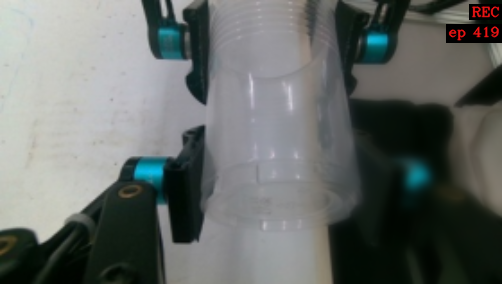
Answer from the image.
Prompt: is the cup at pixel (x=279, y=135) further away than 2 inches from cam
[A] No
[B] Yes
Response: [B]

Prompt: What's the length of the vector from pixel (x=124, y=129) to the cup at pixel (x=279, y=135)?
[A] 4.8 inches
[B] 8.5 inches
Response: [B]

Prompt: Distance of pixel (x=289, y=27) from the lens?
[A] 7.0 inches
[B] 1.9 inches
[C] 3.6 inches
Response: [C]

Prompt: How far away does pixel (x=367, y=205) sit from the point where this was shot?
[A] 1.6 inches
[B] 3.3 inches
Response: [B]

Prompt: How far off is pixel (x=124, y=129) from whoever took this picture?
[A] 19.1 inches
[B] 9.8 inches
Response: [B]

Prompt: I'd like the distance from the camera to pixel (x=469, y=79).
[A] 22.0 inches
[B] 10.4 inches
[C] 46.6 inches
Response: [C]

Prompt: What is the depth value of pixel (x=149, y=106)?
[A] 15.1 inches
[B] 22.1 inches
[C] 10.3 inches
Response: [C]

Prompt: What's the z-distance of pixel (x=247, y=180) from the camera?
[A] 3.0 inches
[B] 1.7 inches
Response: [A]

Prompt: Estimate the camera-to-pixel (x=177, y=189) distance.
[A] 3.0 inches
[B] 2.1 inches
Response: [A]

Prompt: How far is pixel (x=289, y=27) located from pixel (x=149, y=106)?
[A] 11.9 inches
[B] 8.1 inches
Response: [B]

